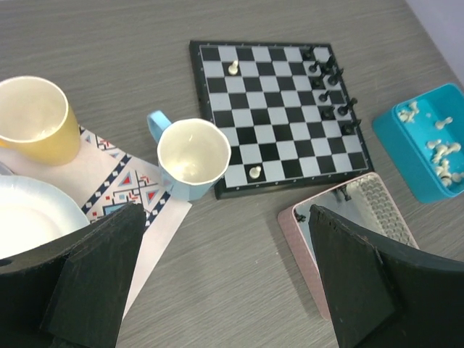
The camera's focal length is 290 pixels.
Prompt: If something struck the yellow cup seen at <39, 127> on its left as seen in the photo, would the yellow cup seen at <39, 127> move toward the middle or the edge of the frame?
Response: the middle

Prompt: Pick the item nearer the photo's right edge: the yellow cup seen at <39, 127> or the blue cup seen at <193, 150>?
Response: the blue cup

